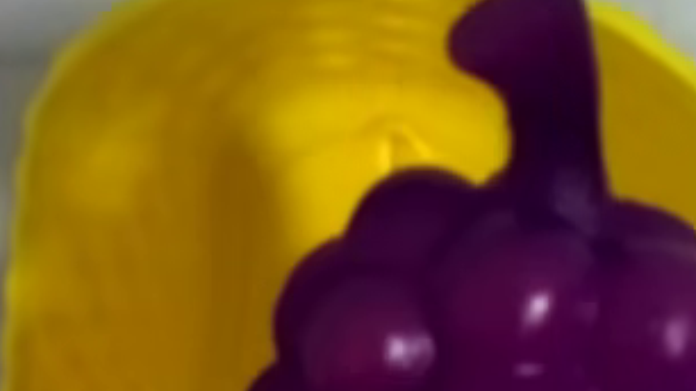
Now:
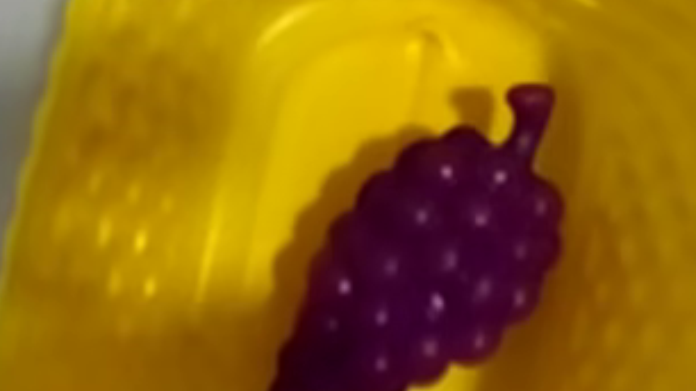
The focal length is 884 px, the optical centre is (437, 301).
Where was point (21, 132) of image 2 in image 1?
[10, 276]
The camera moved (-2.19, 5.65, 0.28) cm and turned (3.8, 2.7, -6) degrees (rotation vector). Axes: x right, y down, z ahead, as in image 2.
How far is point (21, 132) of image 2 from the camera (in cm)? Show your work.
In image 1: (10, 276)
Lens distortion: too large to triangulate
Depth by eye ≈ 30.4 cm
